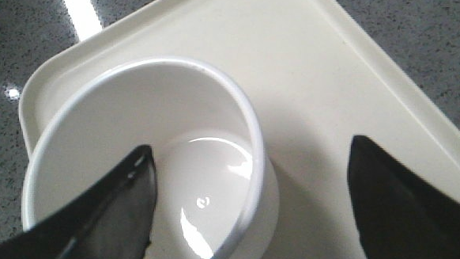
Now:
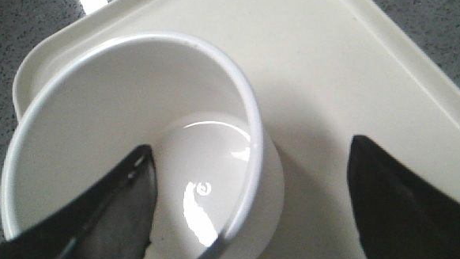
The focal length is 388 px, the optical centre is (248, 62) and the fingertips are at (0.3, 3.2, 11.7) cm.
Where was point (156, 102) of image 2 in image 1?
[161, 120]
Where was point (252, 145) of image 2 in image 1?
[254, 160]
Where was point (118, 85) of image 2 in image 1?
[128, 104]
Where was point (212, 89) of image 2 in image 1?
[213, 108]
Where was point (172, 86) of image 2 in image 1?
[177, 105]
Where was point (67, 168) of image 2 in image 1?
[80, 180]
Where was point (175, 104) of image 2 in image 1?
[177, 122]
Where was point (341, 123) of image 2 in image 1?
[332, 139]
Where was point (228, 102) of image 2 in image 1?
[227, 120]
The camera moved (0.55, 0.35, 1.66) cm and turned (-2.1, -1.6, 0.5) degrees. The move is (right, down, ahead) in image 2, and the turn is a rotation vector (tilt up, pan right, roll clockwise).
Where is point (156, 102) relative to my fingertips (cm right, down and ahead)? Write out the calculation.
Same point in image 1: (161, 120)
Lens distortion: small
With the camera's turn undone = (161, 120) rotated by (2.1, 1.6, -0.5) degrees = (173, 106)
Parallax in x = 173 - 156 = 17 px
Pixels from centre = 173 - 248 = -75 px
Depth = (focal length × move right - pixels from centre × move ahead) / parallax = (388 × 0.55 - (-75) × 1.66) / 17 = (213.4 - (-124.5)) / 17 = 337.9 / 17 = 19.9 cm
Right of the camera = (x - centre x) × depth / focal length = (156 - 248) × 19.9 / 388 = -4.7 cm
Down from the camera = (y - centre y) × depth / focal length = (102 - 62) × 19.9 / 388 = 2.1 cm
Offset = (right, down, depth) - fingertips = (-4.7, 2.1, 19.9) - (0.3, 3.2, 11.7) = (-5.0, -1.1, 8.2) cm
Between the fingers? no
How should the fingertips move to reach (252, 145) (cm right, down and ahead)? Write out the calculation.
Same point in image 1: (254, 160)
Lens distortion: small
With the camera's turn undone = (254, 160) rotated by (2.1, 1.6, -0.5) degrees = (266, 145)
Parallax in x = 266 - 252 = 14 px
Pixels from centre = 266 - 248 = 18 px
Depth = (focal length × move right - pixels from centre × move ahead) / parallax = (388 × 0.55 - 18 × 1.66) / 14 = (213.4 - 29.88) / 14 = 183.52 / 14 = 13.1 cm
Right of the camera = (x - centre x) × depth / focal length = (252 - 248) × 13.1 / 388 = 0.1 cm
Down from the camera = (y - centre y) × depth / focal length = (145 - 62) × 13.1 / 388 = 2.8 cm
Offset = (right, down, depth) - fingertips = (0.1, 2.8, 13.1) - (0.3, 3.2, 11.7) = (-0.2, -0.4, 1.4) cm
Between the fingers? no
